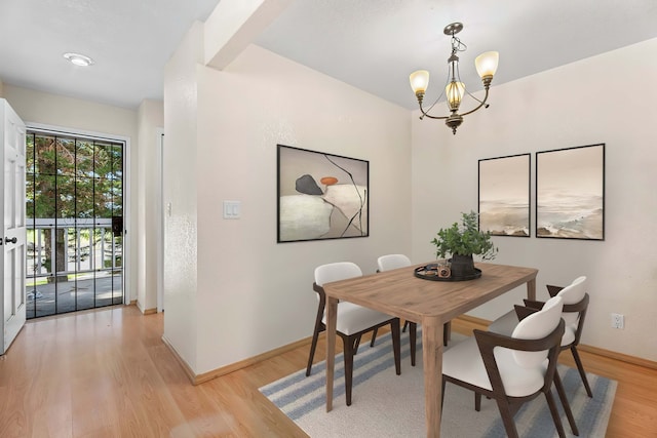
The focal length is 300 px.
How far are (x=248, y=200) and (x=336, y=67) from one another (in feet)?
4.78

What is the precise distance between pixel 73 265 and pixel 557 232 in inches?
228

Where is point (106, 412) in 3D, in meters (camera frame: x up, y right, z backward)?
(-1.14, -1.30, -1.77)

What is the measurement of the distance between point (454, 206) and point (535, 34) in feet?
5.70

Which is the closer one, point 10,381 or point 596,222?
point 10,381

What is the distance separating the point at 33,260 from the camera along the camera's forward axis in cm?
385

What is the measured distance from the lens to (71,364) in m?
2.33

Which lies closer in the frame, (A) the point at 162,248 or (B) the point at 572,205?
(B) the point at 572,205

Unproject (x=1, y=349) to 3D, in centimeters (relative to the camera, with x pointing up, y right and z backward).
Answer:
(-107, -267, -247)

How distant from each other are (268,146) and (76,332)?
2636 mm

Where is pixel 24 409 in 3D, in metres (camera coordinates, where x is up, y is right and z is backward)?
(-1.13, -1.81, -1.79)

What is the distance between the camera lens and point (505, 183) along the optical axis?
3.03m

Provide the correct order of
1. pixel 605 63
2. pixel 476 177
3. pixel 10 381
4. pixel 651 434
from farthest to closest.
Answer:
pixel 476 177, pixel 605 63, pixel 10 381, pixel 651 434

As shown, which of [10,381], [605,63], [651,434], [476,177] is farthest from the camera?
[476,177]

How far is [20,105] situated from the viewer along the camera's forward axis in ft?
10.4

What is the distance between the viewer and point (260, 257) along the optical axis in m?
2.42

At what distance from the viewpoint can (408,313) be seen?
137 centimetres

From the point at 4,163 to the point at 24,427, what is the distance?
211cm

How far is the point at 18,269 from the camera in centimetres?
295

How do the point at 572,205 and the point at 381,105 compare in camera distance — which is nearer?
the point at 572,205

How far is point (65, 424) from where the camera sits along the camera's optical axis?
168 cm

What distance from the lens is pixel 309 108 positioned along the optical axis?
8.97 feet

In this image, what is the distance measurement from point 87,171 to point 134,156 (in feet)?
2.10
